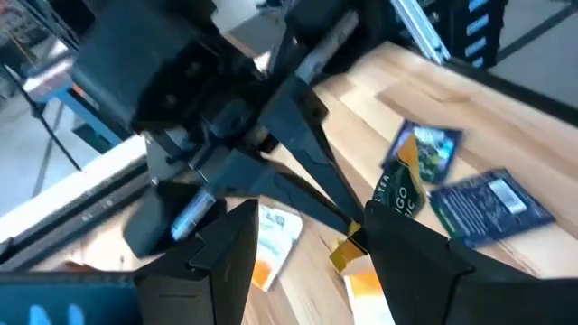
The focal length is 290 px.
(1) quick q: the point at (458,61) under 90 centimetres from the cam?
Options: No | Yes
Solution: Yes
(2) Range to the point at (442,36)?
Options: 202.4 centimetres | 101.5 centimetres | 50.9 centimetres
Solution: 50.9 centimetres
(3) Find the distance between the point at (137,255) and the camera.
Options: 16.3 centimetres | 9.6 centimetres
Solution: 16.3 centimetres
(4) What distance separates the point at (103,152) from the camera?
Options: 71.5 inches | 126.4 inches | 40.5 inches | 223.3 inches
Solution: 71.5 inches
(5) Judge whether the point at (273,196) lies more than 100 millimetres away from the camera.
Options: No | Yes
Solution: Yes
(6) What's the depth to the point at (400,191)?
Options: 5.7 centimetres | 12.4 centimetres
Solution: 12.4 centimetres
